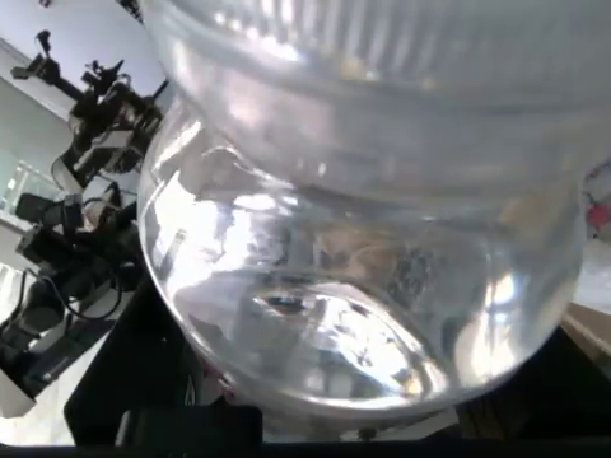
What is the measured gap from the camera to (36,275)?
0.577 m

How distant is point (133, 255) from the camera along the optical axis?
61.0 centimetres

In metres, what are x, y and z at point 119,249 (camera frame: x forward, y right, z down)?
(0.607, -0.281, 0.032)

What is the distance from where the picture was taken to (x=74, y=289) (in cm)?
58.5

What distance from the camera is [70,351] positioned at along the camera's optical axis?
2.032ft

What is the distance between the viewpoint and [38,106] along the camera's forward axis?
244.9cm

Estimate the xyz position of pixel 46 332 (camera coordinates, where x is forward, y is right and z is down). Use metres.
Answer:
(0.594, -0.389, 0.156)

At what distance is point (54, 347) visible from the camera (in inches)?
23.89

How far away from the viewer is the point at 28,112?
2.406m

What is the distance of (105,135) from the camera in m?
1.372

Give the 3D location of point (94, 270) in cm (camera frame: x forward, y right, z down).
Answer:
(59.6, -31.3, 6.2)

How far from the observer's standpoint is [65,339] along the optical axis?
611 millimetres
